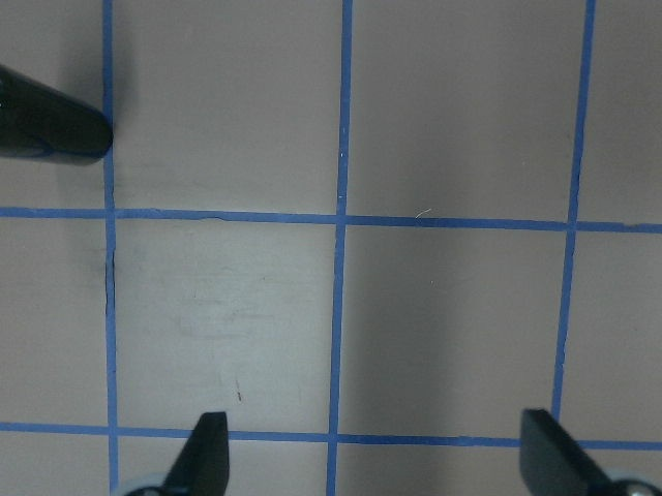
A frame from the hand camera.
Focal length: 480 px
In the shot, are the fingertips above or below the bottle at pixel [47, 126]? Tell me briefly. The fingertips appear below the bottle at pixel [47, 126] in the shot.
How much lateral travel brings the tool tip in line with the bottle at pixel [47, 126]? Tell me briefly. Taken left-right from the claw, the bottle at pixel [47, 126] is located 245mm left.
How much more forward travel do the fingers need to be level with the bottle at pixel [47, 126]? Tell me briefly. Looking down the gripper's axis, the fingertips are behind the bottle at pixel [47, 126] by 239mm.
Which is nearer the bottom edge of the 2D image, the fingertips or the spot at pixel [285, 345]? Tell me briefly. The fingertips are nearer the bottom of the 2D image than the spot at pixel [285, 345].
